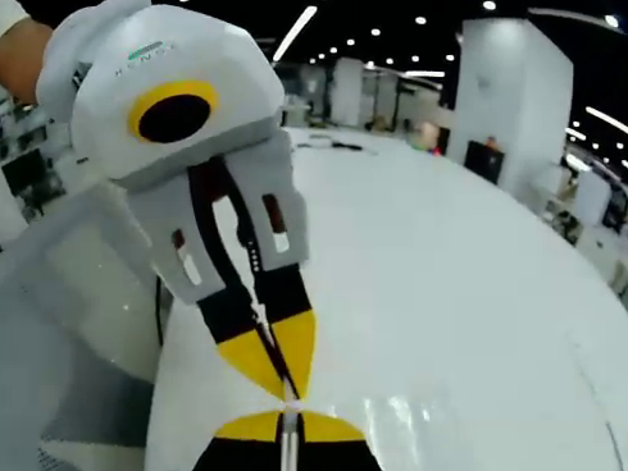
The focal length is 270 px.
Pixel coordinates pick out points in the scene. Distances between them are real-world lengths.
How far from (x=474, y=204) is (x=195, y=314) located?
453mm

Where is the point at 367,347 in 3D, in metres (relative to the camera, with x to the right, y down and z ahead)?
(0.049, 0.098, 0.221)

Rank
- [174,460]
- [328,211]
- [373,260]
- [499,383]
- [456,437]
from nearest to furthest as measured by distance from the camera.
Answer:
1. [174,460]
2. [456,437]
3. [499,383]
4. [373,260]
5. [328,211]

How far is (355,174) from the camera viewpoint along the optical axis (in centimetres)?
43.8

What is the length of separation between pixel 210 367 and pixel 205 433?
5.9 centimetres

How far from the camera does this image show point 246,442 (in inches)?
2.62

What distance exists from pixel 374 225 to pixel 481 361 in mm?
208

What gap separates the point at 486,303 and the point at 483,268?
0.192 ft

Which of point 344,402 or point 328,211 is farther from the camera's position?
point 328,211

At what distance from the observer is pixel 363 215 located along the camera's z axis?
0.36m

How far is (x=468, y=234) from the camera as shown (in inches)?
13.67

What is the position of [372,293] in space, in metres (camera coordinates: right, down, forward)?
(0.060, 0.058, 0.264)

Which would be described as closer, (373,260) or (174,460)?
(174,460)

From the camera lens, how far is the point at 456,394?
0.19 metres

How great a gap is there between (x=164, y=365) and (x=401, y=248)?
0.28 m

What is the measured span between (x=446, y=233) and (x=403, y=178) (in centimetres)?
13.9

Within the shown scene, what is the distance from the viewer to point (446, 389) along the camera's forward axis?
190 mm

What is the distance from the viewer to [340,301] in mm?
256

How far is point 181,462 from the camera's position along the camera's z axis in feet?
0.43

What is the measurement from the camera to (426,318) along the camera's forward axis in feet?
0.81

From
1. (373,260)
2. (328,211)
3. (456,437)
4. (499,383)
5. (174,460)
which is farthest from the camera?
(328,211)

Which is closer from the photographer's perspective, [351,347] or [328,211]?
[351,347]

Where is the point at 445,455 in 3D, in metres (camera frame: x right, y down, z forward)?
(0.115, 0.172, 0.146)
